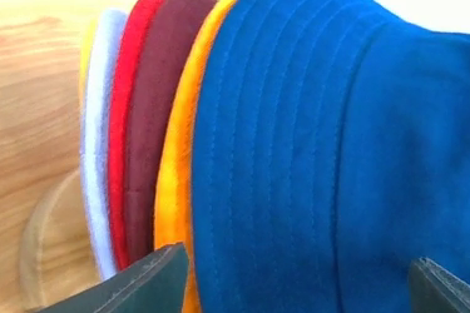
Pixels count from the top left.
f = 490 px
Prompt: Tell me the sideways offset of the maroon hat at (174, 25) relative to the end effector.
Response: Left: 0.049 m.

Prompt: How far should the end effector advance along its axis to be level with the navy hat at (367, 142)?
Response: ~0.036 m.

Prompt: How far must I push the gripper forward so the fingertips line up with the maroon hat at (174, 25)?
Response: ~0.088 m.

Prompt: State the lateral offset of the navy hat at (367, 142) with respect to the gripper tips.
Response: Right: 0.022 m.

